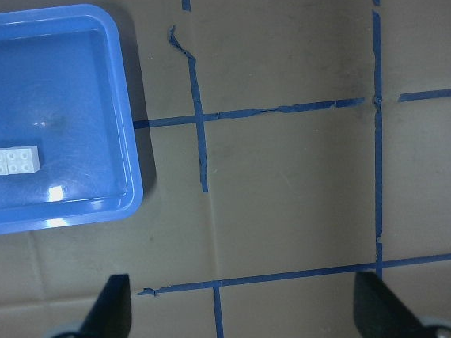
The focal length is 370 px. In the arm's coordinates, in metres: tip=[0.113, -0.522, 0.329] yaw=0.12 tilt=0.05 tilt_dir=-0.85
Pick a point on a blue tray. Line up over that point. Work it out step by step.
Blue tray: pixel (43, 84)
Spot straight below the gripper: (215, 158)
Offset right in the image ≈ -0.217 m
Offset up in the image ≈ 0.102 m
Image right, in the arm's axes = (cos(yaw), sin(yaw)) = (cos(0.12), sin(0.12)) = (0.993, 0.120)
Image up, in the arm's axes = (-sin(yaw), cos(yaw)) = (-0.120, 0.993)
Move = offset right × image right + offset up × image up = -0.217 × (0.993, 0.120) + 0.102 × (-0.120, 0.993) = (-0.228, 0.075) m
New position = tip + move = (0.113, -0.522) + (-0.228, 0.075) = (-0.115, -0.447) m
Distance to move = √((-0.228)² + 0.075²) = 0.240 m
Lined up already (within 0.02 m)? 0.240 ≥ 0.02, so no
